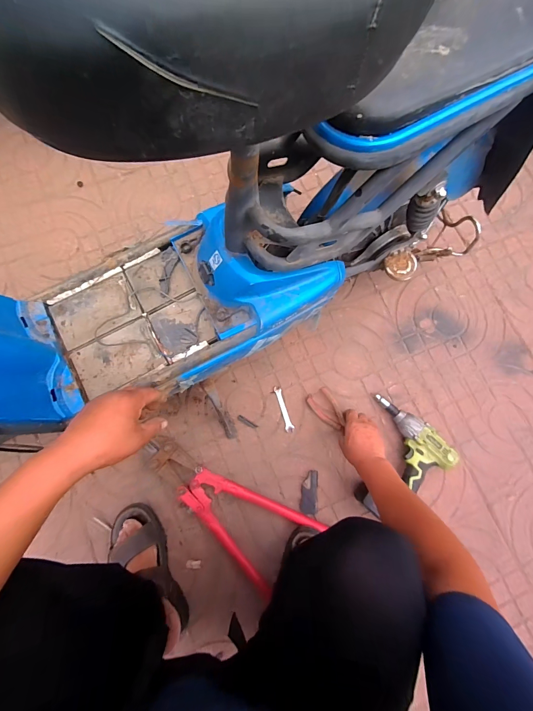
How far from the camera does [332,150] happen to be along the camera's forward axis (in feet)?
1.11

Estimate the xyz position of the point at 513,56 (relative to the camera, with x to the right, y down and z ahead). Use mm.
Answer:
(253, -306, 315)

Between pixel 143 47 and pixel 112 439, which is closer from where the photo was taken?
pixel 143 47

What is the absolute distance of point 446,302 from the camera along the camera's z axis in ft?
2.76

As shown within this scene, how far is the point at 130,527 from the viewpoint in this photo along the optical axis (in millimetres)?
672

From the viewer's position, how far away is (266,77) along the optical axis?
167mm

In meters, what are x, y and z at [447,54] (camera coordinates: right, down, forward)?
(0.182, -0.303, 0.310)

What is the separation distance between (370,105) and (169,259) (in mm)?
400

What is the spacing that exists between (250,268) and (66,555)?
2.581 ft

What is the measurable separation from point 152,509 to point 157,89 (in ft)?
2.58

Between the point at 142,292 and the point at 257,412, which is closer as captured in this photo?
the point at 142,292

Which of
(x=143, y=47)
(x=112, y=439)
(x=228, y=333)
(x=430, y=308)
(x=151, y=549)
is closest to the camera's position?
(x=143, y=47)

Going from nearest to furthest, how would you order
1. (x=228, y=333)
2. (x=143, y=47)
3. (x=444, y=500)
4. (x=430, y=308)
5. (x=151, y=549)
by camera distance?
(x=143, y=47), (x=228, y=333), (x=151, y=549), (x=444, y=500), (x=430, y=308)

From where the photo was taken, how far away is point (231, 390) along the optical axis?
0.78m

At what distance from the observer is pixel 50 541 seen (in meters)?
0.69

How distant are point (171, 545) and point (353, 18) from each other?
86.8 centimetres

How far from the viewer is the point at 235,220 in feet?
1.36

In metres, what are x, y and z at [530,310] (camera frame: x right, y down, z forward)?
(0.734, -0.124, 0.855)

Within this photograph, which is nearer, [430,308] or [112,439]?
[112,439]

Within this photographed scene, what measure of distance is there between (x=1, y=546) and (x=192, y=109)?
386 millimetres

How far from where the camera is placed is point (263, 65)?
162 millimetres

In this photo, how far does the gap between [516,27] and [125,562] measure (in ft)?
3.25

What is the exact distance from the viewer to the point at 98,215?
0.87 metres
